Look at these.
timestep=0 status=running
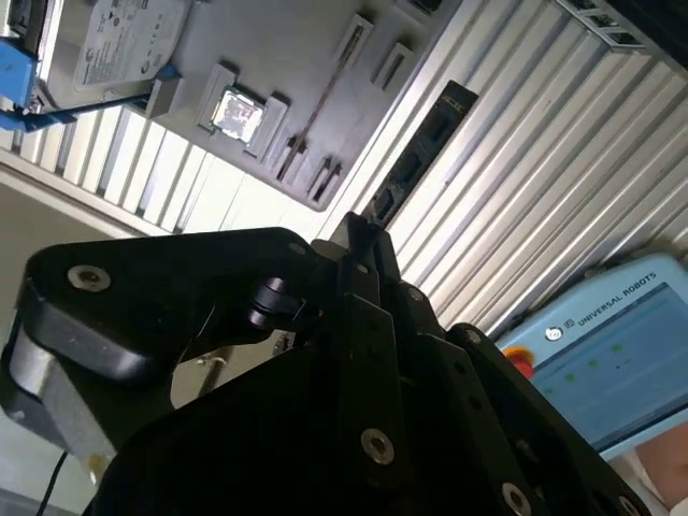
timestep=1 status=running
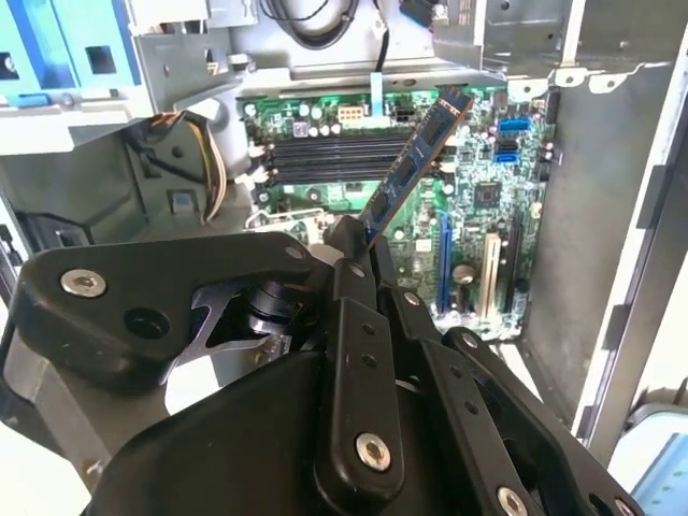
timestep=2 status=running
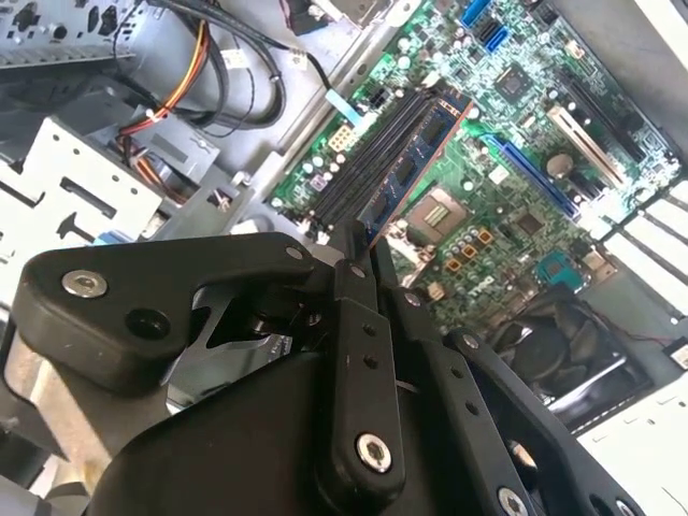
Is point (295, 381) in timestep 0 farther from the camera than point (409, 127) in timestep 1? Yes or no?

no

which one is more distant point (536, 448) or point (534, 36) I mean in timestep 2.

point (534, 36)

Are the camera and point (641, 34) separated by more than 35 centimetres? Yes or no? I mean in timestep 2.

no

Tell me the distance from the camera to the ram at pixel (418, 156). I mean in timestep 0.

14.0 centimetres

